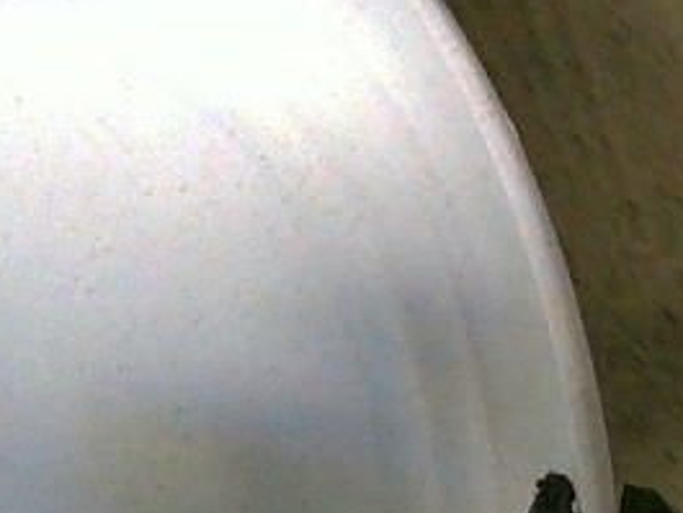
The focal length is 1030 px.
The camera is 0.223 meters above the counter.
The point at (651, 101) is 0.000 meters above the counter.
